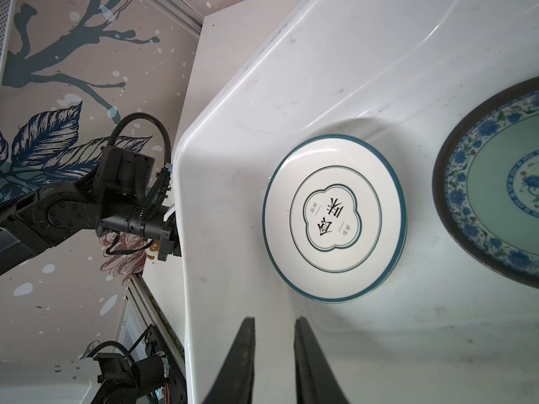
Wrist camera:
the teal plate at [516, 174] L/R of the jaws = right
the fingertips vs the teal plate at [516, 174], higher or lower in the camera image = lower
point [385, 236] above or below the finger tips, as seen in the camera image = above
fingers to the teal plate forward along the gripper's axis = 0.111 m
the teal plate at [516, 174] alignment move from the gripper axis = 0.202 m right and 0.020 m up
